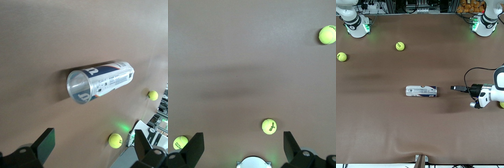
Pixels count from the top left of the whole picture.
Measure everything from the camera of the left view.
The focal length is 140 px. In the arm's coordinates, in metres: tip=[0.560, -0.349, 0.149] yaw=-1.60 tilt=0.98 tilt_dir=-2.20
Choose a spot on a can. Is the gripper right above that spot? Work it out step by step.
Can: at (99, 82)
Going straight down, the gripper lands at: (31, 91)
Gap right in the image ≈ 0.117 m
Gap up in the image ≈ -0.014 m, ignoring height (the point only appears above the landing spot because of the viewpoint)
Image right, in the arm's axes = (cos(yaw), sin(yaw)) = (cos(-1.60), sin(-1.60)) = (-0.029, -1.000)
Image up, in the arm's axes = (-sin(yaw), cos(yaw)) = (1.000, -0.029)
Move = gap right · image right + gap up · image up = 0.117 · (-0.029, -1.000) + (-0.014) · (1.000, -0.029) = (-0.017, -0.117) m
New position = tip + move = (0.560, -0.349) + (-0.017, -0.117) = (0.543, -0.466) m
Length of the move = √((-0.017)² + (-0.117)²) = 0.118 m
Lined up (within 0.02 m)? 0.118 ≥ 0.02, so no
